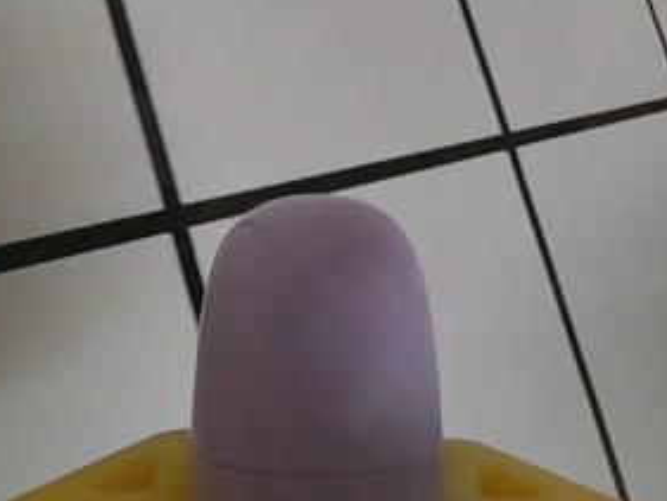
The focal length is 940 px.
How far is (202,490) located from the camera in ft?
0.237

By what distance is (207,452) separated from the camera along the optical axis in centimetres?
7.2

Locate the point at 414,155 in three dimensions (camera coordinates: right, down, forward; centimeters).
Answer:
(1.7, -2.1, 20.2)

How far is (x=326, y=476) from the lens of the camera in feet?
0.226

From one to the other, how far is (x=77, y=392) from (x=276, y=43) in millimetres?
78

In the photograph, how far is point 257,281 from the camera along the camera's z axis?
0.075 metres

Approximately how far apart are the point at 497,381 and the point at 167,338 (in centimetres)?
8.2

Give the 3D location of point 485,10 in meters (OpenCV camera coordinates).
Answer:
(0.038, -0.060, 0.232)

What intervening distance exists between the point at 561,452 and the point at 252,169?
9.8 cm

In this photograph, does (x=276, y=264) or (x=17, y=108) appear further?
(x=17, y=108)

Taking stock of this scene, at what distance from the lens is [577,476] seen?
0.711ft

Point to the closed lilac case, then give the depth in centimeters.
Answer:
(316, 428), 6.9 centimeters

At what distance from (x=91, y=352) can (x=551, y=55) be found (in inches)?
6.22

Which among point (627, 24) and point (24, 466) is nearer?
point (24, 466)

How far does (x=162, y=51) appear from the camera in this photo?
6.35 inches

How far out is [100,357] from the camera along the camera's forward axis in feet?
0.468

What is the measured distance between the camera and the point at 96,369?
142 millimetres

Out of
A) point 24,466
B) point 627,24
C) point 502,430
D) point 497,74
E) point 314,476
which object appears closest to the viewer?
point 314,476
